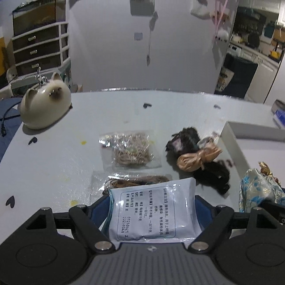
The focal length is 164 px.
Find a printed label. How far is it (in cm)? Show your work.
Location: (150, 217)
Edge pixels: (118, 214), (174, 211)
Apparent size = √((174 − 118)² + (214 − 211)²) = 56 px
True size ≈ 4.6 cm
Distance from the camera = focal length × true size ÷ apparent size = 164 × 4.6 ÷ 56 = 13.5 cm
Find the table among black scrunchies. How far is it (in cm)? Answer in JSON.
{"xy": [185, 138], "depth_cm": 33.5}
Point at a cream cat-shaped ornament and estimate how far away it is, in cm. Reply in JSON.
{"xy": [44, 105], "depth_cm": 35.0}
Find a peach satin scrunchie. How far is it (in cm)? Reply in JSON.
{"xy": [198, 158], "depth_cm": 30.2}
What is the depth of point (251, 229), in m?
0.065
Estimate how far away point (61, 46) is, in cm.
67.6
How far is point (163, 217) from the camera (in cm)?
12.4
